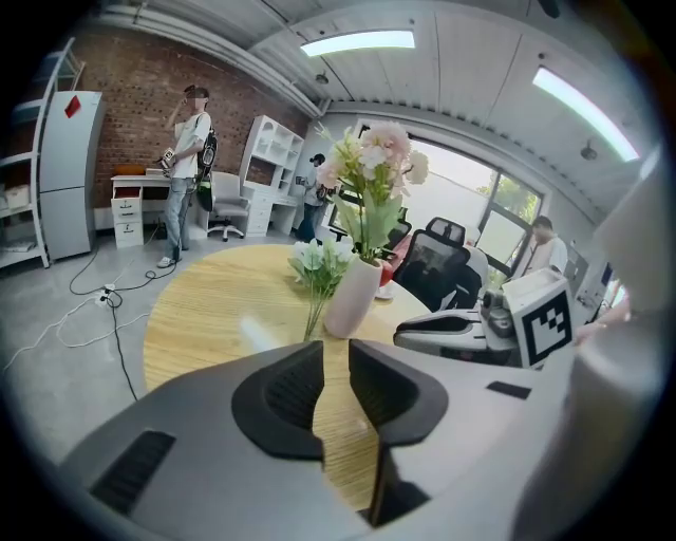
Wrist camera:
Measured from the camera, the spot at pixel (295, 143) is 254.4 centimetres away.
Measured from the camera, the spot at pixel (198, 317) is 17.2 centimetres away.
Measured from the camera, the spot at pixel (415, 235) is 131.4 centimetres away.
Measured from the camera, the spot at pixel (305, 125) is 264.0 centimetres away.
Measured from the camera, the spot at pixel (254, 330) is 19.5 centimetres away.
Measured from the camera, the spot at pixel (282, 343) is 19.3 centimetres away.
